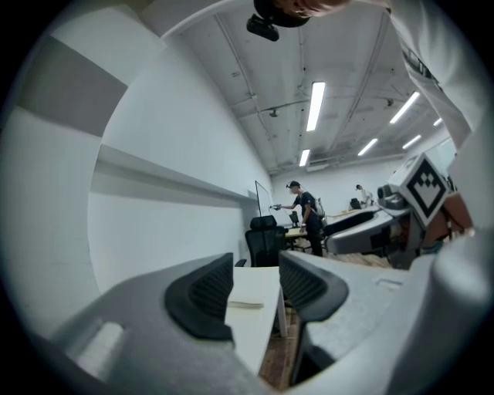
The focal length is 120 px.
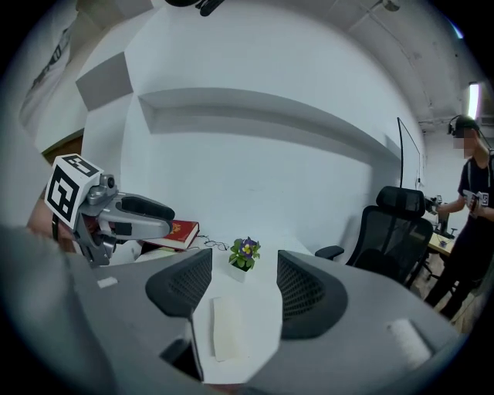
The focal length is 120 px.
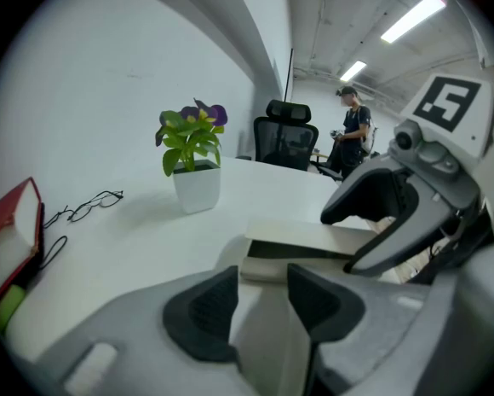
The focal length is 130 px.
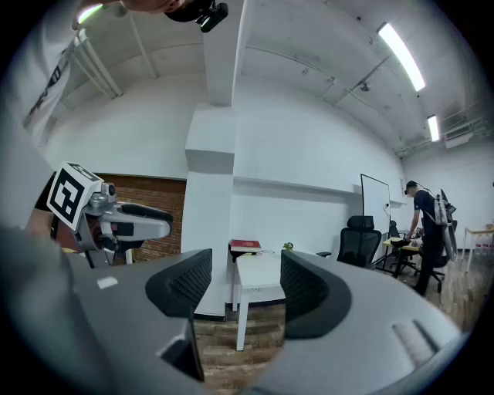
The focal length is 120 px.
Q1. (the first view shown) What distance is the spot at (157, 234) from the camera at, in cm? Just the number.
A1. 58

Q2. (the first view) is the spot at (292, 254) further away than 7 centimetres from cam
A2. yep

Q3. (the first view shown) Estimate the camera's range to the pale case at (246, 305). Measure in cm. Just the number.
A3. 43

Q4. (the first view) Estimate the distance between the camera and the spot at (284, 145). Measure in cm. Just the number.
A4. 334

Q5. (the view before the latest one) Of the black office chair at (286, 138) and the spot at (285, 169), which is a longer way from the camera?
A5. black office chair at (286, 138)

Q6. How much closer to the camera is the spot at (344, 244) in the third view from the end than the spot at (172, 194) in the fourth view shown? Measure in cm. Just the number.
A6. 32

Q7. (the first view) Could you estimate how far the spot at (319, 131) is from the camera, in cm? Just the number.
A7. 284

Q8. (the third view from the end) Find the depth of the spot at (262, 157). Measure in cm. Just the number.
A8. 60

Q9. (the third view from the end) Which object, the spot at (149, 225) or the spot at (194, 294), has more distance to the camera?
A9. spot at (149, 225)

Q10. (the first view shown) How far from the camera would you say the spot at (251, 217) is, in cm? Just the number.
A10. 223

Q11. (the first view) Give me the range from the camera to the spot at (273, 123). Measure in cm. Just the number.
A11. 242

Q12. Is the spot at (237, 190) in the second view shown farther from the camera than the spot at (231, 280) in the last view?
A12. nope

